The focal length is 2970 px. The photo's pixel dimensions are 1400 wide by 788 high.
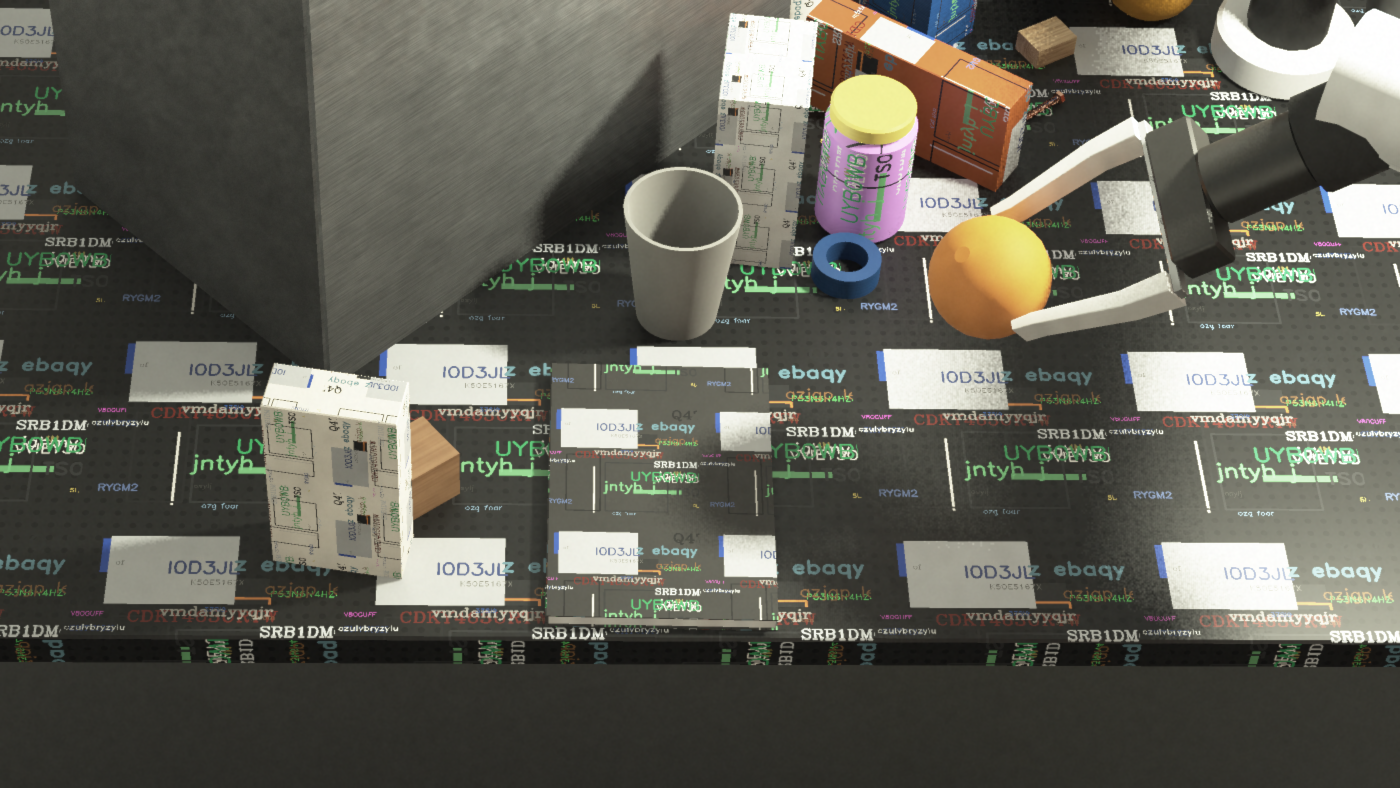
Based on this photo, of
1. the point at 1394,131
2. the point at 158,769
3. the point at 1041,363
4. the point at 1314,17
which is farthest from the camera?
the point at 158,769

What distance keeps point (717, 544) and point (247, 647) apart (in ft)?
1.07

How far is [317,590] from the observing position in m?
2.02

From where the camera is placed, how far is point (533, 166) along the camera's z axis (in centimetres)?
218.4

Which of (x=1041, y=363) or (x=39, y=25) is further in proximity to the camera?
(x=39, y=25)

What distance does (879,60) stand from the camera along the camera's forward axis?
229.8 cm

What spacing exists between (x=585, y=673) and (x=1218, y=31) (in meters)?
0.93

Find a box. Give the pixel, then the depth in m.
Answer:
(765, 131), 2.146 m

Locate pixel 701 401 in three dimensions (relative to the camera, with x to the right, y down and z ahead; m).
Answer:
(0.001, 0.005, 2.139)

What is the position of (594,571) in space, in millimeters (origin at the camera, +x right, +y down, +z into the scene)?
(-72, 121, 2030)

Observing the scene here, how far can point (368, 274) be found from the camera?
209.9cm

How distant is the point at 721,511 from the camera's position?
2.07 metres

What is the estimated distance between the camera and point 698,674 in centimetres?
292.0

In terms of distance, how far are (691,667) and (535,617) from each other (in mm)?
923

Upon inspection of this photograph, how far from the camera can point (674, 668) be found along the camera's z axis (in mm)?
2923

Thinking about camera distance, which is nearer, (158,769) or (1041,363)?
(1041,363)

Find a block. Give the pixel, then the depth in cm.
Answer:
(1046,42), 241.2 cm

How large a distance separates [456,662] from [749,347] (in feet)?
1.13

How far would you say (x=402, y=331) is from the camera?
217.5 centimetres
